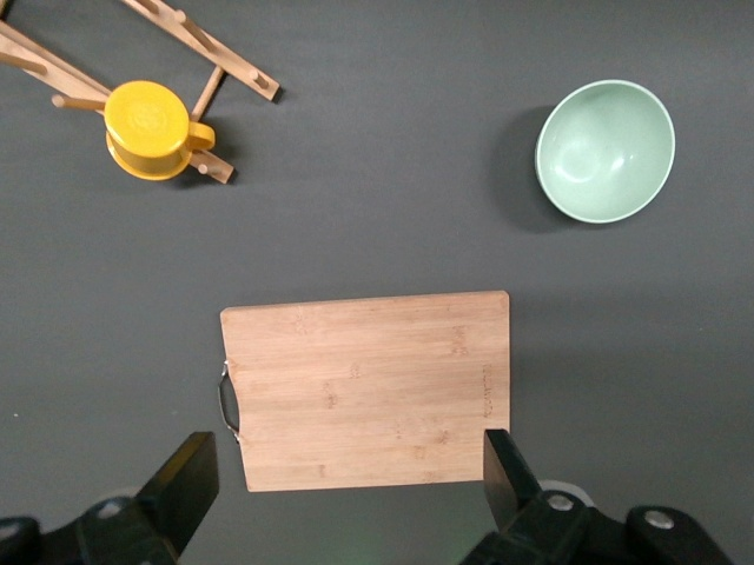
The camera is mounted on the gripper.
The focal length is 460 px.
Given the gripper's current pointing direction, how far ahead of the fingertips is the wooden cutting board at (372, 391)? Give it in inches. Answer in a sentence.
In the pointing direction, the distance still to close between the jaws and the wooden cutting board at (372, 391) is 14.6 inches.
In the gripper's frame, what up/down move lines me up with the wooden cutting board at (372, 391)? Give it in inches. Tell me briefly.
It's 3.7 inches down.
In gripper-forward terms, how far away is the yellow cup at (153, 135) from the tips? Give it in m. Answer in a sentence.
Measured along the approach axis, the fingertips are short of the yellow cup at (153, 135) by 0.244 meters.
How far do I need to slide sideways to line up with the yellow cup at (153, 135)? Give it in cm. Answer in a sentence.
Taken left-right from the claw, the yellow cup at (153, 135) is located 18.7 centimeters to the left.
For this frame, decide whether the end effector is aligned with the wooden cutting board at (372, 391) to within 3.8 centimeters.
No.
